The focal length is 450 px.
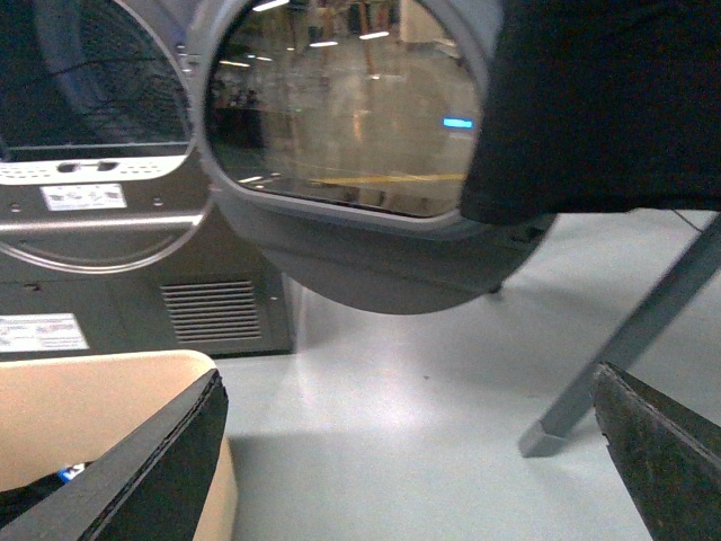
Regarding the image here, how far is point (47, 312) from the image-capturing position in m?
0.79

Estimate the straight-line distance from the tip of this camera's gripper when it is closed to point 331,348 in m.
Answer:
0.81

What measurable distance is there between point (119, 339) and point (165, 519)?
865 mm

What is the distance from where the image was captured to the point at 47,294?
0.77 meters

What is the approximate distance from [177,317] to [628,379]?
82.6cm

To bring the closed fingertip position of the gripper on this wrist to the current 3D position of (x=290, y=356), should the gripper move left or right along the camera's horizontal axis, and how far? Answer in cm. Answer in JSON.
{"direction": "left", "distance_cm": 14.8}

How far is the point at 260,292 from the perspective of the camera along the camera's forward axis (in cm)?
80.4

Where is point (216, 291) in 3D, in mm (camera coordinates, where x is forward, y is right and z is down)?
(794, -256, 26)

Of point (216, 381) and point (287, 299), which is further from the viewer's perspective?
point (287, 299)

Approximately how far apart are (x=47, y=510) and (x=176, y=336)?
838 mm

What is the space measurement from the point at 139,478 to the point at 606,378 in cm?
9.0

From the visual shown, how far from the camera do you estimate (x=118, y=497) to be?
6.4 cm

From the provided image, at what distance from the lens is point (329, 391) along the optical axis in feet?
2.66

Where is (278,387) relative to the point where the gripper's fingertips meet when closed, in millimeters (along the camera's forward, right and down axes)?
(717, -158, 179)

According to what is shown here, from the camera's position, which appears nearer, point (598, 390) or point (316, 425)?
point (598, 390)

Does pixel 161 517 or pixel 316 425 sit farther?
pixel 316 425

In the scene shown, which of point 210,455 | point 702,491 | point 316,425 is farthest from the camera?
point 316,425

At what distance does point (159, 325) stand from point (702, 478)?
0.86 meters

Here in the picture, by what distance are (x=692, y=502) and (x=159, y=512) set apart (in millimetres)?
88

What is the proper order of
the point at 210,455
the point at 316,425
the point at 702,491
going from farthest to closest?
the point at 316,425
the point at 210,455
the point at 702,491

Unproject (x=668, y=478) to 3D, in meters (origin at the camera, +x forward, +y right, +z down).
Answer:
(0.077, 0.054, 0.035)

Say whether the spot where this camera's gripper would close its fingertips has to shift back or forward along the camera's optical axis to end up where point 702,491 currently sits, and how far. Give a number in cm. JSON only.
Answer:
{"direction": "back", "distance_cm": 3.0}

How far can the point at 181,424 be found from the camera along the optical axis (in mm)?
80

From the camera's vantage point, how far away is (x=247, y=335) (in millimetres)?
852

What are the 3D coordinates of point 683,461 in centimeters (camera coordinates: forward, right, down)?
(7.4, 5.4, 3.1)

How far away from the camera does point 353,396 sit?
0.80 m

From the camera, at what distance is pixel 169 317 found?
814 mm
